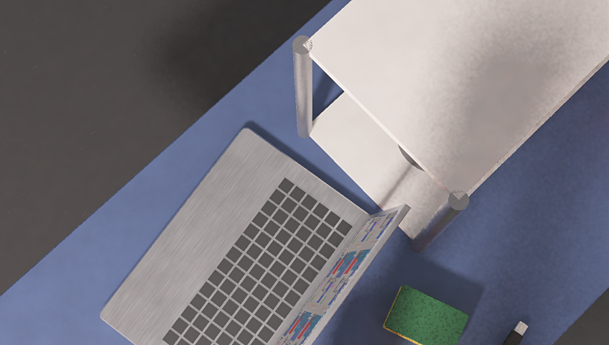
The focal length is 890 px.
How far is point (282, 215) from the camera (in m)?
1.174
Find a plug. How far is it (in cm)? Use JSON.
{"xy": [515, 334], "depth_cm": 113.8}
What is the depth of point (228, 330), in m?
1.143
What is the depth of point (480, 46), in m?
0.885
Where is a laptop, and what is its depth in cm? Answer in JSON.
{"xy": [250, 256], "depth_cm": 116.4}
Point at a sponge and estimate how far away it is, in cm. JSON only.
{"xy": [424, 318], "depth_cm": 111.7}
